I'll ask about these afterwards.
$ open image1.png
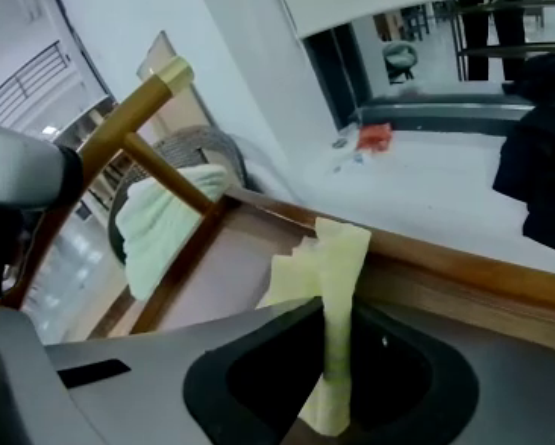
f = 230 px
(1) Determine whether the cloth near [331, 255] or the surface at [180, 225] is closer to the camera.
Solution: The cloth near [331, 255].
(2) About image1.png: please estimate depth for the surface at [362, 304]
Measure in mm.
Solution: 98 millimeters.
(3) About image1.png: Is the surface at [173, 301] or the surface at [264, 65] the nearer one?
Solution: The surface at [173, 301].
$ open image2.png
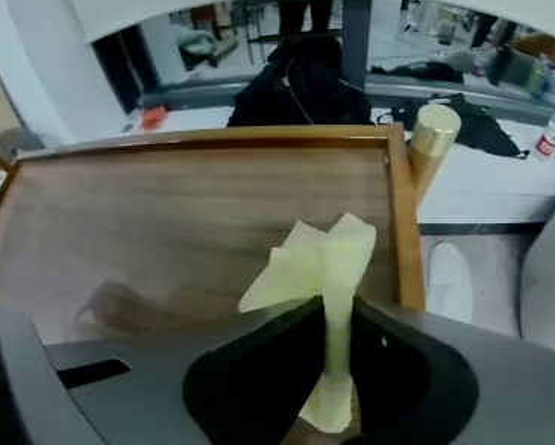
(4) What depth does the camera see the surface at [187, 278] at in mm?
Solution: 146 millimeters.
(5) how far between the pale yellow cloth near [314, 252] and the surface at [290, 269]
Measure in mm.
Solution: 17 millimeters.
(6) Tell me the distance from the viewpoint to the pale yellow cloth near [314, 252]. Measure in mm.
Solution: 132 millimeters.
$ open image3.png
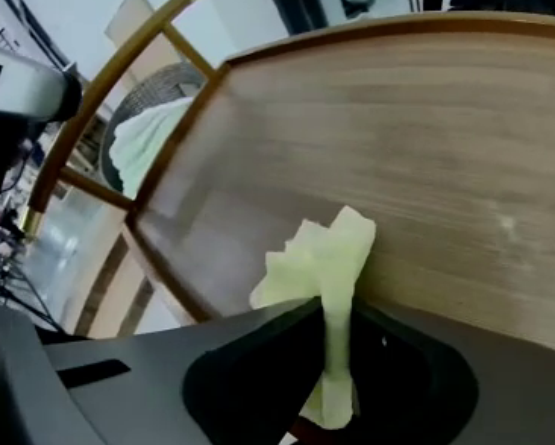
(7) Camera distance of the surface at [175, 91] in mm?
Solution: 809 millimeters.
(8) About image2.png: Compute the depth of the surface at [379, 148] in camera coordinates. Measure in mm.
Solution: 143 millimeters.
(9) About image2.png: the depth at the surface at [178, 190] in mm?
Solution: 179 millimeters.
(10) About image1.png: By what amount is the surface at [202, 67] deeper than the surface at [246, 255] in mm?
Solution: 412 millimeters.
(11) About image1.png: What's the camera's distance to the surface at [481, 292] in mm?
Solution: 70 millimeters.
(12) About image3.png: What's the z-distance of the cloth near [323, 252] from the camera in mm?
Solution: 118 millimeters.
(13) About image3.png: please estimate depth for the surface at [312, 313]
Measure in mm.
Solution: 99 millimeters.
